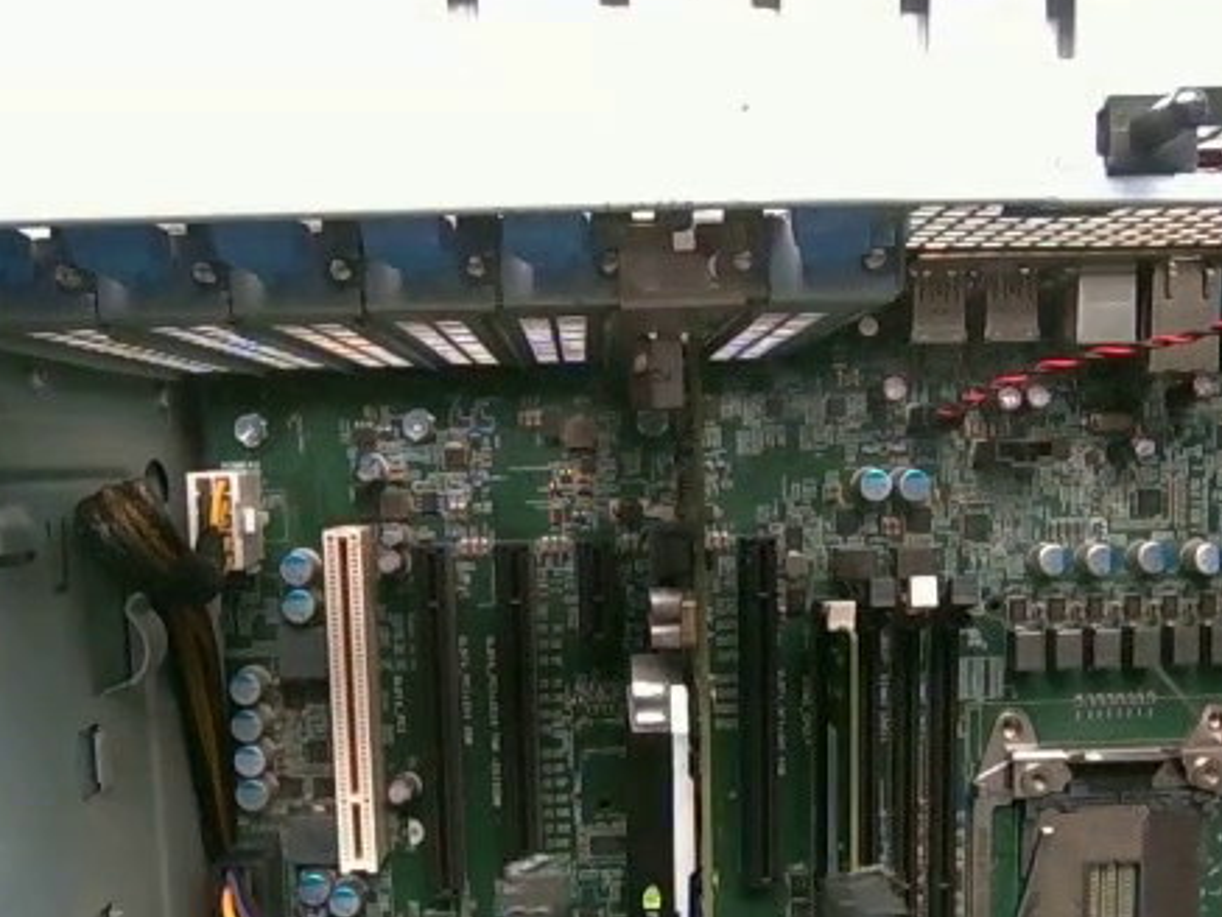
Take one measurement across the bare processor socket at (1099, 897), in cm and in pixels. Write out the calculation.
Real size ≈ 4.7 cm
Edges: (1027, 892), (1197, 904)
Apparent size = √((1197 - 1027)² + (904 - 892)²) = 170 px
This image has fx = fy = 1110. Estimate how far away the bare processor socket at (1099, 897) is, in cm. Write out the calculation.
Distance from the camera = focal length · real size / apparent size = 1110 · 4.7 / 170 = 30.7 cm
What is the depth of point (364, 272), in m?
0.165
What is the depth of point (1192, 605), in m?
0.288
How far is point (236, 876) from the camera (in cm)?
26.0
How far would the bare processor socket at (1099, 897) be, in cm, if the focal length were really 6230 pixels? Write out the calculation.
Distance from the camera = focal length · real size / apparent size = 6230 · 4.7 / 170 = 172.2 cm
